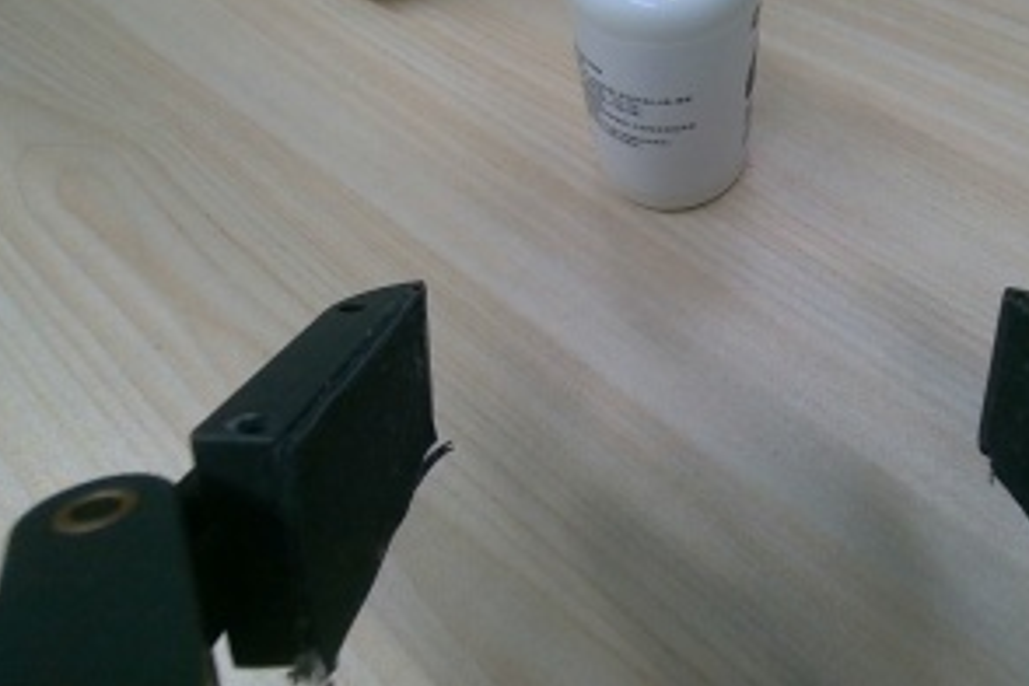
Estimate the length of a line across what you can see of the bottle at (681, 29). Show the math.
Real size ~ 2.9 cm
Opposite edges: (575, 29), (757, 29)
Apparent size = 757 - 575 = 182 px
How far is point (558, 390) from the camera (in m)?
0.135
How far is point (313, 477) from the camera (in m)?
0.064
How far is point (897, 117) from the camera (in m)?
0.160
